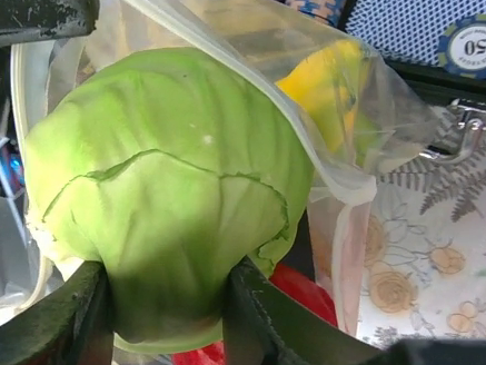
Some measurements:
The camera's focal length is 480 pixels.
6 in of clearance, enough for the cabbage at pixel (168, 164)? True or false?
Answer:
true
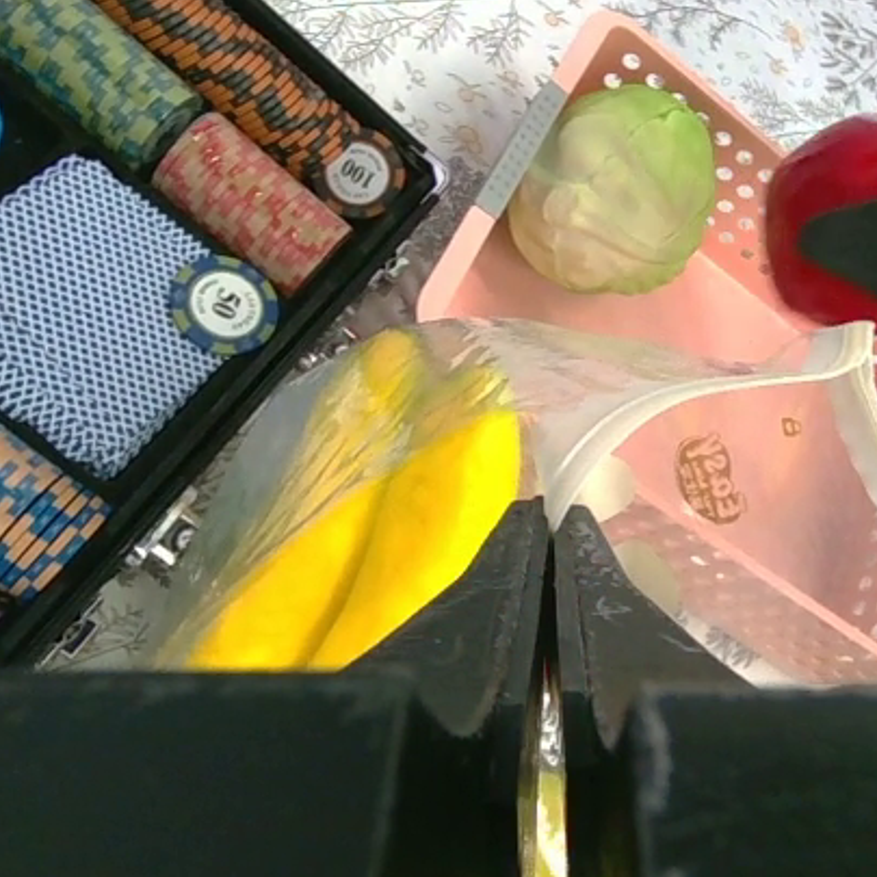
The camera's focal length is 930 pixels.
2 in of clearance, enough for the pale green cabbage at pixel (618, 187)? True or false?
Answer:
false
